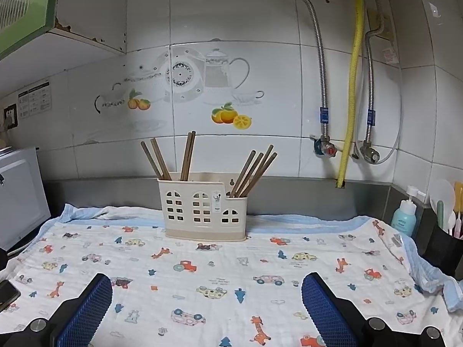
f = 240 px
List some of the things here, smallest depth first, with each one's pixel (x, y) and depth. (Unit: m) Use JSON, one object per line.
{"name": "light blue pump bottle", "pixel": [404, 220], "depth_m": 0.421}
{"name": "beige plastic utensil holder", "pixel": [199, 208], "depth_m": 0.513}

